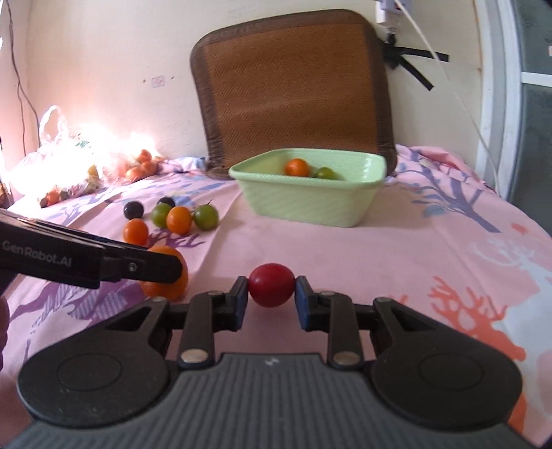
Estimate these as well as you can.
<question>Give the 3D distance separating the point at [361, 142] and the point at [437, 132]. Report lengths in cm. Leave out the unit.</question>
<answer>19.1</answer>
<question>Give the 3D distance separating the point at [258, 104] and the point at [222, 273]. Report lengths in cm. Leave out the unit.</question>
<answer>38.0</answer>
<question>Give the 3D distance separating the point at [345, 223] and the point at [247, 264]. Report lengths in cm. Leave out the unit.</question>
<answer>11.1</answer>
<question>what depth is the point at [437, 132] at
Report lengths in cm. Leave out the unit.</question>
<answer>45.2</answer>
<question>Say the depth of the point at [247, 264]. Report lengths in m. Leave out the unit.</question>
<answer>0.212</answer>
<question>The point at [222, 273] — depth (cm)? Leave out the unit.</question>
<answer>20.3</answer>
